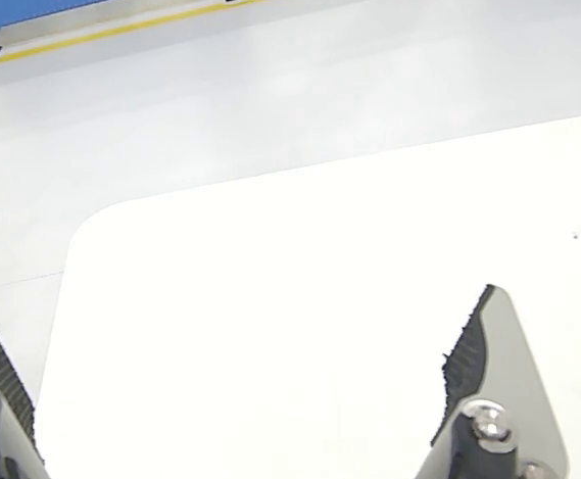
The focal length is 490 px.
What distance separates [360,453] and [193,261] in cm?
19.3

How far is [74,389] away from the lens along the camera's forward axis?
0.31 meters

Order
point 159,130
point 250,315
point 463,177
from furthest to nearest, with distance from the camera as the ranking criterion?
point 159,130 → point 463,177 → point 250,315

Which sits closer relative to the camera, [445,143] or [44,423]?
[44,423]

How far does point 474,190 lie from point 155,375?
0.28 metres

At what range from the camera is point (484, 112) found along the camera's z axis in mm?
1697

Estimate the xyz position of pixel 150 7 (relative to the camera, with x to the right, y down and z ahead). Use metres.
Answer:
(-0.761, -1.271, 2.647)

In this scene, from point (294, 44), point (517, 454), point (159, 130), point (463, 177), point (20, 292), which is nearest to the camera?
point (517, 454)

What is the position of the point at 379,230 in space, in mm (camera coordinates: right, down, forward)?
(67, -7, 389)

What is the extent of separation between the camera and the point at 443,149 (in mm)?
452

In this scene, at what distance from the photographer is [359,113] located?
174.0 cm

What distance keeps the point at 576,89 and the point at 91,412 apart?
6.271 feet

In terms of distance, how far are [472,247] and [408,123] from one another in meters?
1.39

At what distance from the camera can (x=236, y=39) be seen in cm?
228.2

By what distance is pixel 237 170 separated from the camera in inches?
62.09

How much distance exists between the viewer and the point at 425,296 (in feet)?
1.12

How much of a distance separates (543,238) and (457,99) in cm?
151.5

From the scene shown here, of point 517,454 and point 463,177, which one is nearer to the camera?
point 517,454

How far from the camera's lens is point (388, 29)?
218.5cm

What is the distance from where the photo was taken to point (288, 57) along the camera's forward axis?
2095mm

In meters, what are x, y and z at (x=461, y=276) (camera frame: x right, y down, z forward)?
(0.116, 0.026, 0.352)

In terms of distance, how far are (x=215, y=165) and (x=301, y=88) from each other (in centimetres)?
53.1

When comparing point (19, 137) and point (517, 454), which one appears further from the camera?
point (19, 137)
